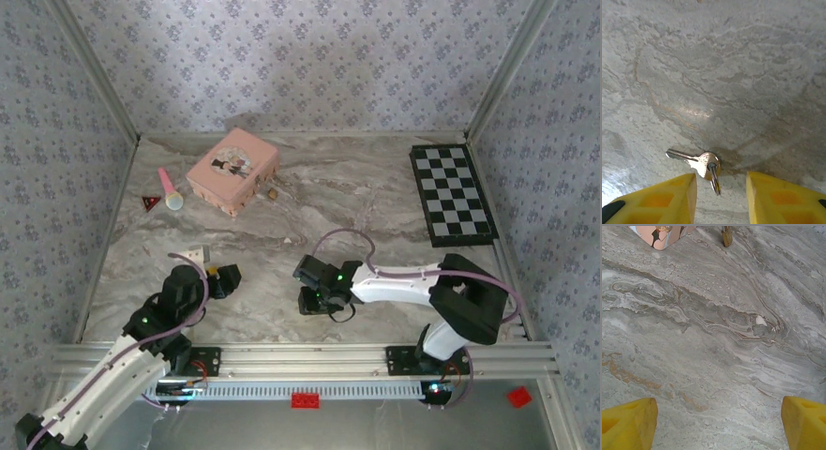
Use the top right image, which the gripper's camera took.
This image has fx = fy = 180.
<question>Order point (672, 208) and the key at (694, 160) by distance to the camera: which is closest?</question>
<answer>point (672, 208)</answer>
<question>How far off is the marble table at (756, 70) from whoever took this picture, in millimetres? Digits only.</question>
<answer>76</answer>
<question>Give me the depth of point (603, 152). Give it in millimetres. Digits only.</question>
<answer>130</answer>
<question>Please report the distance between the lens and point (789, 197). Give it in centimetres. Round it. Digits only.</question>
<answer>7</answer>
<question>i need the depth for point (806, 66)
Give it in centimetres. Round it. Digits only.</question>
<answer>7</answer>
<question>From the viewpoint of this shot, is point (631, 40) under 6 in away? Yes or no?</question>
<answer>Yes.</answer>
